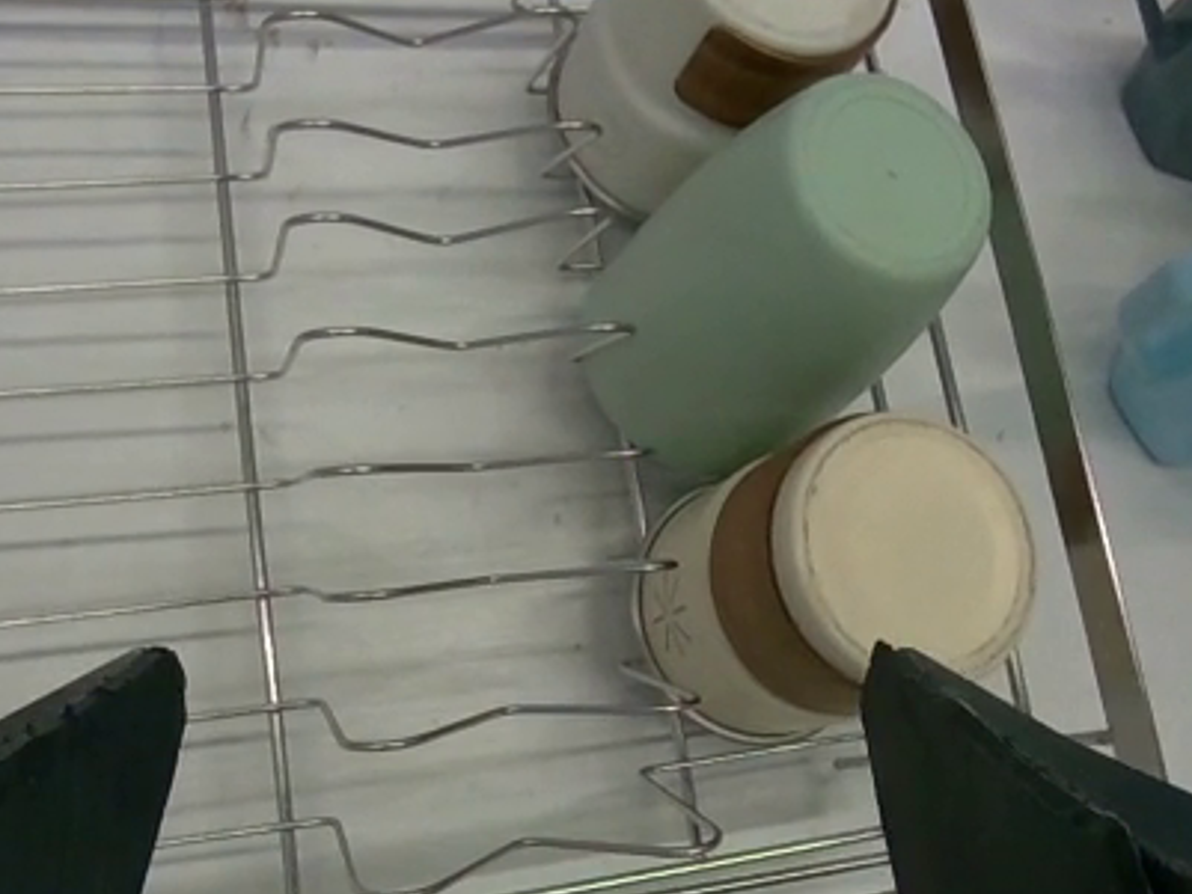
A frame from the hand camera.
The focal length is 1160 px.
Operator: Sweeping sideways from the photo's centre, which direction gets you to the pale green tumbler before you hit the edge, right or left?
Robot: right
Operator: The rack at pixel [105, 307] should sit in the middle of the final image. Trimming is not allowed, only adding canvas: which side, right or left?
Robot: left
